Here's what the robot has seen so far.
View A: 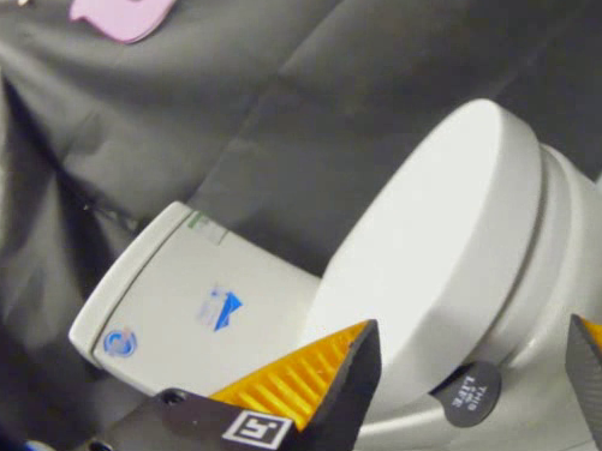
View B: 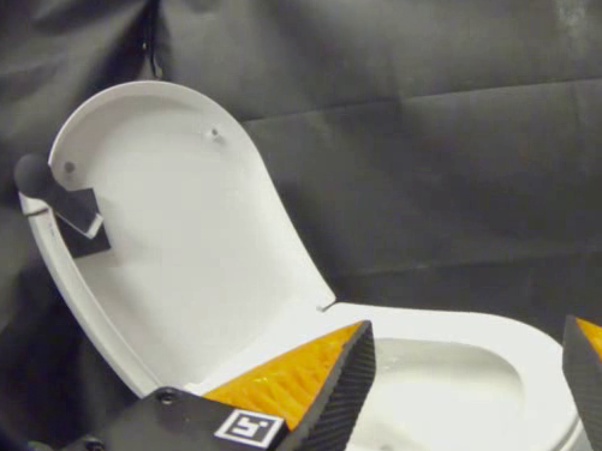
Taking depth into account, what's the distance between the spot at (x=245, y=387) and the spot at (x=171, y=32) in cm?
85.3
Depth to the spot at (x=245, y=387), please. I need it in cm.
11.2
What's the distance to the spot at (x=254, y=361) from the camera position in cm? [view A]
50.5
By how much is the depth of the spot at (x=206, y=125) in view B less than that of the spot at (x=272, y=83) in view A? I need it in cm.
19.7
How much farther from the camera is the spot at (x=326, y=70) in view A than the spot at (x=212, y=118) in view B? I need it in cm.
15.8
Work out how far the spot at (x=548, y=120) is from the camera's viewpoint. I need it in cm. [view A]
60.7
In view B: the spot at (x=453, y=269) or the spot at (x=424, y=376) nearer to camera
spot at (x=424, y=376)
